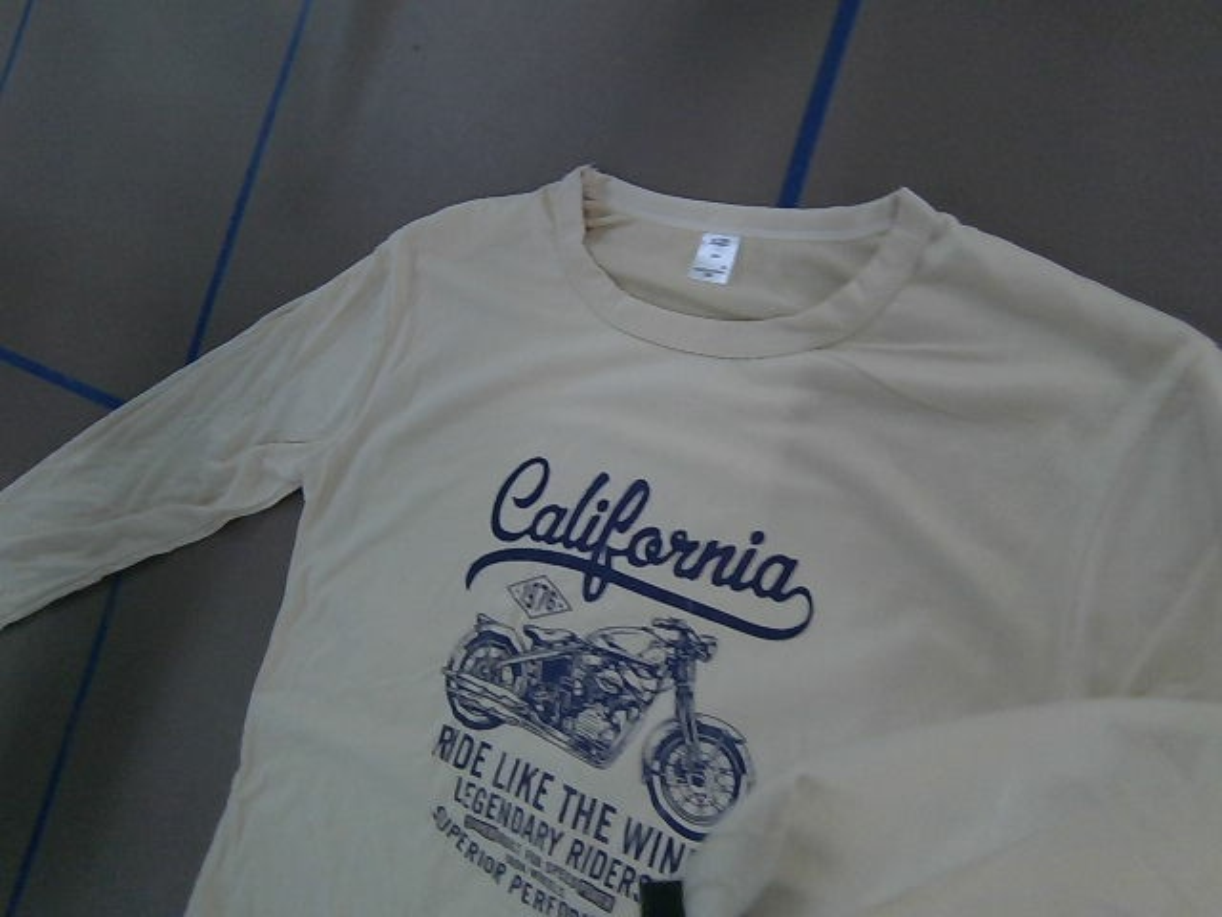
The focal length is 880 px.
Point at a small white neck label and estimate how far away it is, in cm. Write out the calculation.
Location: (718, 249)
Edge pixels: (706, 281), (721, 236)
Apparent size = sqrt((721 - 706)^2 + (281 - 236)^2) = 47 px
Physical size: about 2.4 cm
Distance from the camera = focal length * physical size / apparent size = 880 * 2.4 / 47 = 44.9 cm
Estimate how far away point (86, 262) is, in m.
0.70
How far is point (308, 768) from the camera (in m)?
0.50
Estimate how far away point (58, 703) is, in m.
0.62
